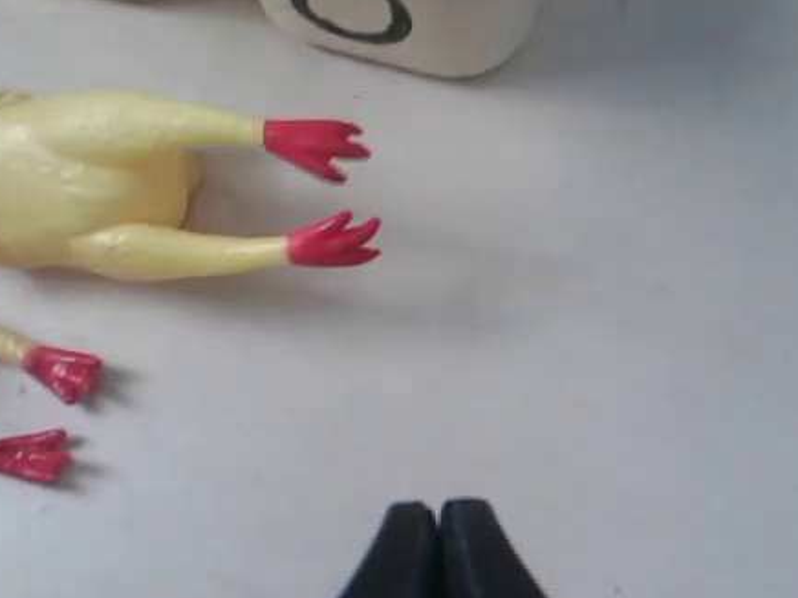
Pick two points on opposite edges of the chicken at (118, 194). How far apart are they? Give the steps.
Physical size ≈ 8.4 cm
Endpoints: (118, 92), (118, 278)
Size in pixels = 278 - 92 = 186 px
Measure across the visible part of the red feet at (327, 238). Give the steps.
Physical size ≈ 3.7 cm
Endpoints: (288, 238), (372, 238)
Size in pixels = 372 - 288 = 84 px
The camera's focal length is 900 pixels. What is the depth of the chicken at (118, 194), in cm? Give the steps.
Depth = focal length * physical size / size in pixels = 900 * 8.4 / 186 = 40.6 cm
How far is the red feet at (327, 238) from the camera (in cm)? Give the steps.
Depth = focal length * physical size / size in pixels = 900 * 3.7 / 84 = 39.6 cm
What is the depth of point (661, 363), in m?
0.437
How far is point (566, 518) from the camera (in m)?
0.413
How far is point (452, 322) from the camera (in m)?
0.448
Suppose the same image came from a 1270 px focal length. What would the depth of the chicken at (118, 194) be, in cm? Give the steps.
Depth = focal length * physical size / size in pixels = 1270 * 8.4 / 186 = 57.4 cm
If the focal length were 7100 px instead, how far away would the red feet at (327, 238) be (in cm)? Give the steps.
Depth = focal length * physical size / size in pixels = 7100 * 3.7 / 84 = 312.7 cm
